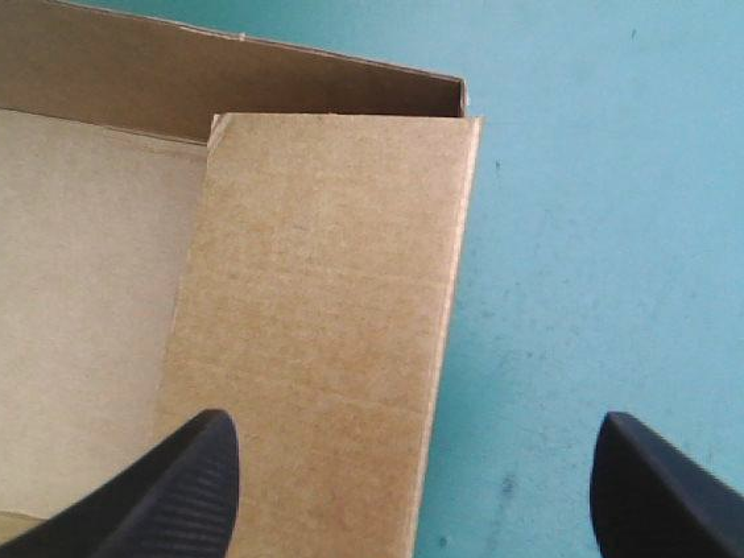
what correction lines the end effector up with the box seen at (265, 238)? horizontal and vertical
Tell me briefly. Just 47 millimetres to the left and 14 millimetres up.
